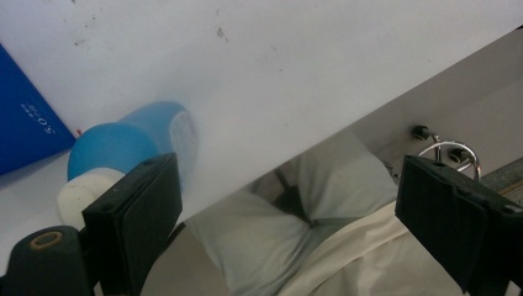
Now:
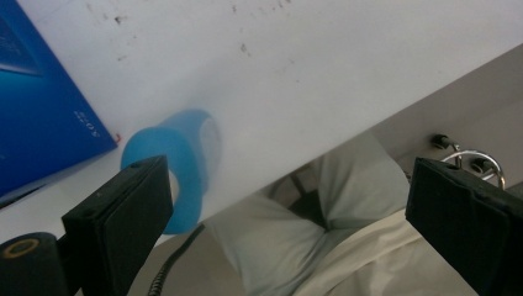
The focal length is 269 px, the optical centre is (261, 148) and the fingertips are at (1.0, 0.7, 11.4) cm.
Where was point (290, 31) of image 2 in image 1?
[272, 14]
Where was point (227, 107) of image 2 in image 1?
[203, 99]
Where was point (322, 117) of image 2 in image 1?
[306, 111]
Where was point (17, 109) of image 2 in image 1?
out of view
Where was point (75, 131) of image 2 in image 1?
[23, 127]
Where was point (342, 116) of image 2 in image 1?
[327, 109]
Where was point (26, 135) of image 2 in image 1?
out of view
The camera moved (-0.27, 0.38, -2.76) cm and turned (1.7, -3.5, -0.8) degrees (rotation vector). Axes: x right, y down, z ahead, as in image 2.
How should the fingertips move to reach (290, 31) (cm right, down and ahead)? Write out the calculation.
In image 1: (272, 14)
Lens distortion: small
Corrected for the turn = (272, 14) rotated by (-1.7, 3.5, 0.8) degrees = (290, 24)
Disparity in y = 24 − 31 = -7 px, too small to triangulate
Depth by eye ≈ 31.7 cm
Right of the camera = (x − centre x) × depth ÷ focal length = (290 − 261) × 31.7 ÷ 269 = 3.4 cm
Down from the camera = (y − centre y) × depth ÷ focal length = (31 − 148) × 31.7 ÷ 269 = -13.8 cm
Offset = (right, down, depth) − fingertips = (3.4, -13.8, 31.7) − (1.0, 0.7, 11.4) = (2.4, -14.5, 20.3) cm
Between the fingers? no
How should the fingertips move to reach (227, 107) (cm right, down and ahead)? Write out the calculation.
In image 1: (203, 99)
Lens distortion: small
Corrected for the turn = (203, 99) rotated by (-1.7, 3.5, 0.8) degrees = (221, 107)
Disparity in x = 221 − 227 = -6 px, too small to triangulate
Depth by eye ≈ 33.0 cm
Right of the camera = (x − centre x) × depth ÷ focal length = (227 − 261) × 33.0 ÷ 269 = -4.2 cm
Down from the camera = (y − centre y) × depth ÷ focal length = (107 − 148) × 33.0 ÷ 269 = -5.0 cm
Offset = (right, down, depth) − fingertips = (-4.2, -5.0, 33.0) − (1.0, 0.7, 11.4) = (-5.2, -5.7, 21.6) cm
Between the fingers? no
